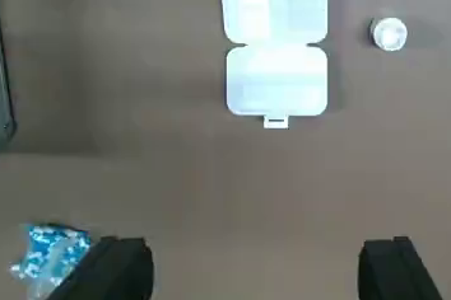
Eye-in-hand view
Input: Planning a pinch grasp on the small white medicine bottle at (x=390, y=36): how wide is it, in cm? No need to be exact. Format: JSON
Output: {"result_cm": 4}
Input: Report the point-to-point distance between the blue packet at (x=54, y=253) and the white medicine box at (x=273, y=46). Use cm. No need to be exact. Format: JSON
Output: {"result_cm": 38}
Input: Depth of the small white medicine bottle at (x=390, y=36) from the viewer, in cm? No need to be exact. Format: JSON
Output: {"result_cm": 48}
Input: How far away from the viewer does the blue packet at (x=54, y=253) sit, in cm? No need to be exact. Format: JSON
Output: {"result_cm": 61}
